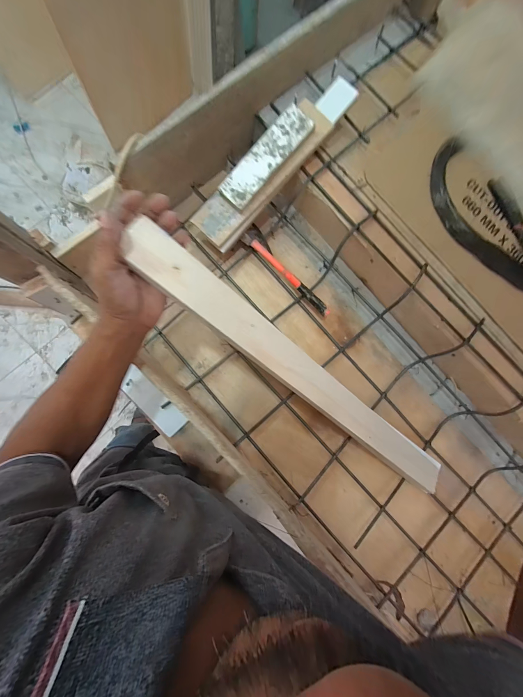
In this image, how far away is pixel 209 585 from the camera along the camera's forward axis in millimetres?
178

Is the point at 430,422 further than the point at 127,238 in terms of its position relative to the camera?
Yes

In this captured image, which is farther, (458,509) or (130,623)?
(458,509)

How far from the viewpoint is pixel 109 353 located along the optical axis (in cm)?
30.0

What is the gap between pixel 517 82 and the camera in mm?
240

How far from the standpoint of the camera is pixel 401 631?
0.56 m

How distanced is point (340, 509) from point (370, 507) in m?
0.07

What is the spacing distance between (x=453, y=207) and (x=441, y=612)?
2.823 feet

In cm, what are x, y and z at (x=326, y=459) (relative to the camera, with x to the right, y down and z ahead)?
(14.1, 23.9, 58.4)

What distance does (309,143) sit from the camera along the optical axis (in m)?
0.52

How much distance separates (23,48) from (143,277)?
1965 mm

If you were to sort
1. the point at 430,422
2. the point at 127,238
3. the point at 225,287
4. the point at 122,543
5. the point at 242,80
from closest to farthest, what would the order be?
the point at 122,543, the point at 127,238, the point at 225,287, the point at 242,80, the point at 430,422

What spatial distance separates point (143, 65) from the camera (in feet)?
3.82

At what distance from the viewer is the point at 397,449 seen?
1.664ft

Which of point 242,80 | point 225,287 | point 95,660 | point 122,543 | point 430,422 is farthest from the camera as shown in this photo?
point 430,422

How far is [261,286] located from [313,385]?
306 mm

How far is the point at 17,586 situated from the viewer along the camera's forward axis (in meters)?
0.15

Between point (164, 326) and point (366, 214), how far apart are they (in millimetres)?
478

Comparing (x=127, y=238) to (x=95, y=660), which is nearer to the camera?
(x=95, y=660)

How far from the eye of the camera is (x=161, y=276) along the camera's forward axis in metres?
0.30

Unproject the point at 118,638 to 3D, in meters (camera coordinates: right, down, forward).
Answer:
(-0.074, 0.151, 0.140)

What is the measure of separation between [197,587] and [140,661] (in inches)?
1.58

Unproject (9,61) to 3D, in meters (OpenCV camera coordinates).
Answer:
(-1.220, -1.389, 1.307)
